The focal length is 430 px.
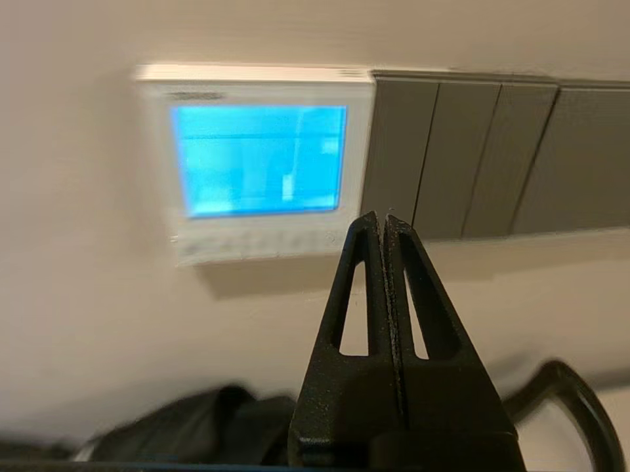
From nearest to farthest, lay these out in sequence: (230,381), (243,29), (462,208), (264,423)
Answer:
(243,29) < (462,208) < (264,423) < (230,381)

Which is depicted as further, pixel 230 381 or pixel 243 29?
pixel 230 381

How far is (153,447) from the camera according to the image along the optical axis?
0.800ft

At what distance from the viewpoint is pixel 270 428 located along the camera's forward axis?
0.845 feet

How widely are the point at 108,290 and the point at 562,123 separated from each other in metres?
0.244

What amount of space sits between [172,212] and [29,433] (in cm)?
21.5

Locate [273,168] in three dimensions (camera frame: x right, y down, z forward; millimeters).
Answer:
(-17, -29, 185)

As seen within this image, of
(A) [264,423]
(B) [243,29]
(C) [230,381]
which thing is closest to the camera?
(B) [243,29]

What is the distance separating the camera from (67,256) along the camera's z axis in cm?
21.5

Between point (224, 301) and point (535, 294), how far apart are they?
21.4 centimetres

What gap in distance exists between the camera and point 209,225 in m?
0.197

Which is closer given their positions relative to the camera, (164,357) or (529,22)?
(529,22)

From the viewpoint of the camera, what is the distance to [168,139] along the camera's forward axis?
0.562 feet

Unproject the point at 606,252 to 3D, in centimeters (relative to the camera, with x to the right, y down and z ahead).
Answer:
(20.1, 1.1, 27.7)

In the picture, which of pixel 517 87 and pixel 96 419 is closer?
pixel 517 87

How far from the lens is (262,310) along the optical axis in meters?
0.258

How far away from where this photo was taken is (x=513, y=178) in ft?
0.686

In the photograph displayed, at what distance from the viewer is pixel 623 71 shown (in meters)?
0.198

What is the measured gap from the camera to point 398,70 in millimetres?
181

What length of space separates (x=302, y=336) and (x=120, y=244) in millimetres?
125

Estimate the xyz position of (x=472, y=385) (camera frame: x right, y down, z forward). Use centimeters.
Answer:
(2.8, 2.7, 7.3)

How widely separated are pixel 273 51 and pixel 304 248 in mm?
90

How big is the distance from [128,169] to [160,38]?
2.30 inches
